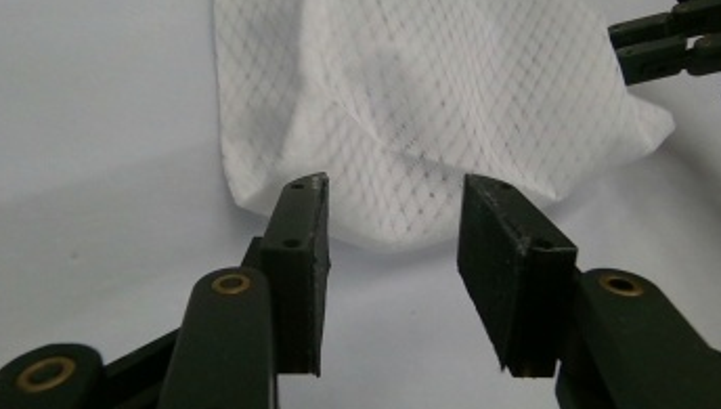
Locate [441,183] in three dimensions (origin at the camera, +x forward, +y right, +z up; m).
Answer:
(0.194, 0.034, 0.009)

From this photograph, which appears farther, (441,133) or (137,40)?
(441,133)

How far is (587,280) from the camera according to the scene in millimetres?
75

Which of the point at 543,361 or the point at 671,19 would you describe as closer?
the point at 543,361

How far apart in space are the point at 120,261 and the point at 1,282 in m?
0.029

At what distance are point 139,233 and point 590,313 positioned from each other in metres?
0.127

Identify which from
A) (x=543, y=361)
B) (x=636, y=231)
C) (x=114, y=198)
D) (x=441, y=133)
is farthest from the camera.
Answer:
(x=636, y=231)

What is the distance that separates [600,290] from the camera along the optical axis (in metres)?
0.073

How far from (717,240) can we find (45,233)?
0.396m

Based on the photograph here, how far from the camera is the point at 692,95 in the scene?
1.300 feet

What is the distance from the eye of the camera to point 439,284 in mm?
189

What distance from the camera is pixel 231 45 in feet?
0.605

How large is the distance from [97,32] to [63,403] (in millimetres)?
150

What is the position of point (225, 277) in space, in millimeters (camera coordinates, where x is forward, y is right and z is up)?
(75, -22, -12)

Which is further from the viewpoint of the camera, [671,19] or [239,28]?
[671,19]

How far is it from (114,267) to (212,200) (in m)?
0.038

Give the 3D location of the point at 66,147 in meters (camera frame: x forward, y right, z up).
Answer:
(0.140, -0.093, 0.018)

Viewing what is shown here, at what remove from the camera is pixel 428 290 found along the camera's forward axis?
0.610 ft

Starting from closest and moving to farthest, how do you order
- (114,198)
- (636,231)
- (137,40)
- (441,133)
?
(114,198) → (137,40) → (441,133) → (636,231)

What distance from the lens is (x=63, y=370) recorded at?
5.8 cm

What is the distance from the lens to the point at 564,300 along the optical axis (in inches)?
3.09

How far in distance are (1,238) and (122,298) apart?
3.6 cm

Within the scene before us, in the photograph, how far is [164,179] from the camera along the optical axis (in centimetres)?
15.1
